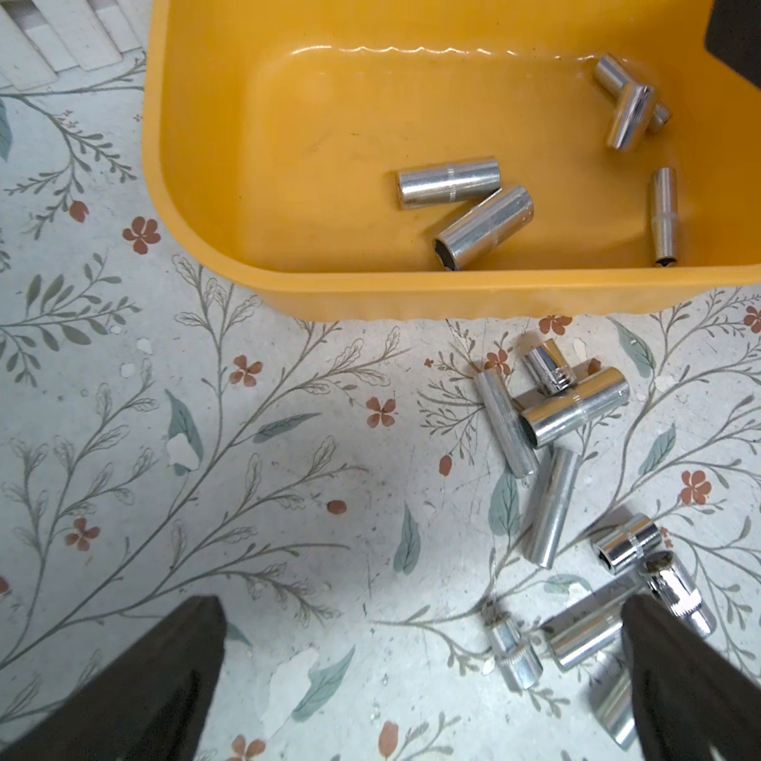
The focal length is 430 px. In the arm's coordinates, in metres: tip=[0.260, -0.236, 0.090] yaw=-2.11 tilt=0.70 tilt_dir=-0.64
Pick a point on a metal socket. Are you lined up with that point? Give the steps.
Metal socket: at (585, 403)
Spot straight below the gripper: (418, 553)
Offset right in the picture ≈ 0.073 m
Offset up in the picture ≈ 0.059 m
Picture right, in the arm's axes = (cos(yaw), sin(yaw)) = (cos(-2.11), sin(-2.11)) = (-0.513, -0.858)
Picture up, in the arm's axes = (-sin(yaw), cos(yaw)) = (0.858, -0.513)
Move = offset right × picture right + offset up × picture up = 0.073 × (-0.513, -0.858) + 0.059 × (0.858, -0.513) = (0.013, -0.093) m
Goal = tip + move = (0.260, -0.236) + (0.013, -0.093) = (0.273, -0.329) m
Distance to move = √(0.013² + (-0.093)²) = 0.094 m
Lined up (within 0.02 m)? 0.094 ≥ 0.02, so no
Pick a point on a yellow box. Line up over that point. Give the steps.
Yellow box: at (305, 96)
Spot straight below the gripper: (418, 553)
Offset right in the picture ≈ -0.056 m
Offset up in the picture ≈ 0.203 m
Picture right, in the arm's axes = (cos(yaw), sin(yaw)) = (cos(-2.11), sin(-2.11)) = (-0.513, -0.858)
Picture up, in the arm's axes = (-sin(yaw), cos(yaw)) = (0.858, -0.513)
Move = offset right × picture right + offset up × picture up = -0.056 × (-0.513, -0.858) + 0.203 × (0.858, -0.513) = (0.203, -0.056) m
Goal = tip + move = (0.260, -0.236) + (0.203, -0.056) = (0.463, -0.292) m
Distance to move = √(0.203² + (-0.056)²) = 0.211 m
Lined up already (within 0.02 m)? 0.211 ≥ 0.02, so no
